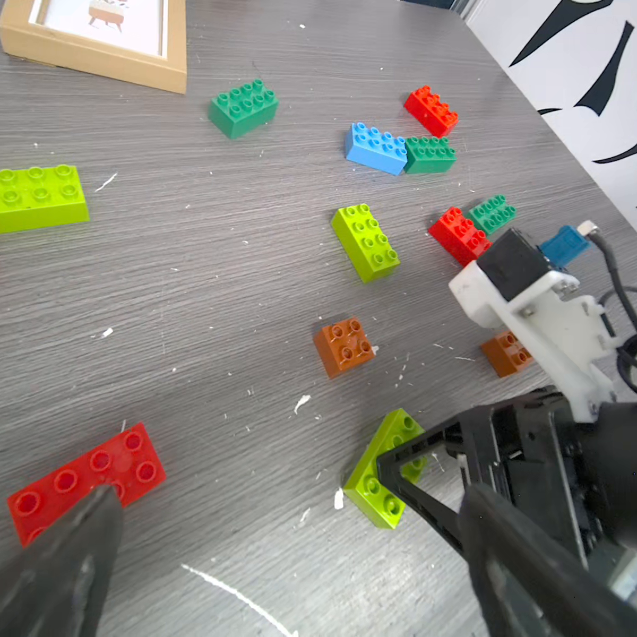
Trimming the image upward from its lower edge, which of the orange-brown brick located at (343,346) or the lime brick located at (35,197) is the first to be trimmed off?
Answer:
The orange-brown brick.
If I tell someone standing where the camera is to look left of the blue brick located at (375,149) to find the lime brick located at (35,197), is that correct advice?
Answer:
Yes.
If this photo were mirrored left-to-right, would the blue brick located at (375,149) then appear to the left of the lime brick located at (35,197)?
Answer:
Yes.
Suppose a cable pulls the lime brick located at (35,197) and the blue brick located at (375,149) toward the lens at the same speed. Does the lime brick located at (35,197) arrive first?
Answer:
Yes.
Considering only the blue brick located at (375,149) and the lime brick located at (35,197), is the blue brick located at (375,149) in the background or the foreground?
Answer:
The background.
